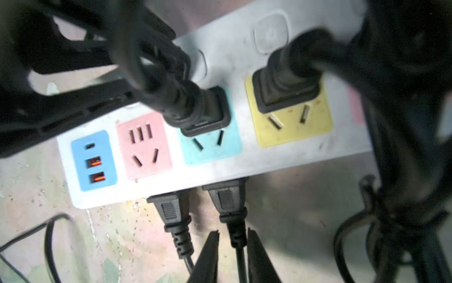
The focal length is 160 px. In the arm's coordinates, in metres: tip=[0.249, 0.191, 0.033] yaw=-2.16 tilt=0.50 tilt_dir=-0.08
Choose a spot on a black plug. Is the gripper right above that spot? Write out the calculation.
Black plug: pixel (226, 198)
Going straight down, the gripper lands at: (228, 236)
Gap right in the picture ≈ -0.001 m
Gap up in the picture ≈ 0.022 m
Picture right, in the arm's axes = (cos(yaw), sin(yaw)) = (cos(-2.16), sin(-2.16)) = (-0.556, -0.831)
Picture up, in the arm's axes = (-sin(yaw), cos(yaw)) = (0.831, -0.556)
Move = gap right × picture right + gap up × picture up = -0.001 × (-0.556, -0.831) + 0.022 × (0.831, -0.556) = (0.019, -0.011) m
Target = tip + move = (0.249, 0.191) + (0.019, -0.011) = (0.268, 0.180) m
Distance to move = √(0.019² + (-0.011)²) = 0.022 m
Lined up (within 0.02 m)? 0.022 ≥ 0.02, so no
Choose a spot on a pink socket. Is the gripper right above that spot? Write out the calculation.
Pink socket: pixel (143, 145)
Going straight down, the gripper lands at: (228, 236)
Gap right in the picture ≈ -0.052 m
Gap up in the picture ≈ 0.051 m
Picture right, in the arm's axes = (cos(yaw), sin(yaw)) = (cos(-2.16), sin(-2.16)) = (-0.556, -0.831)
Picture up, in the arm's axes = (-sin(yaw), cos(yaw)) = (0.831, -0.556)
Move = gap right × picture right + gap up × picture up = -0.052 × (-0.556, -0.831) + 0.051 × (0.831, -0.556) = (0.071, 0.015) m
Target = tip + move = (0.249, 0.191) + (0.071, 0.015) = (0.320, 0.206) m
Distance to move = √(0.071² + 0.015²) = 0.073 m
Lined up (within 0.02 m)? 0.073 ≥ 0.02, so no
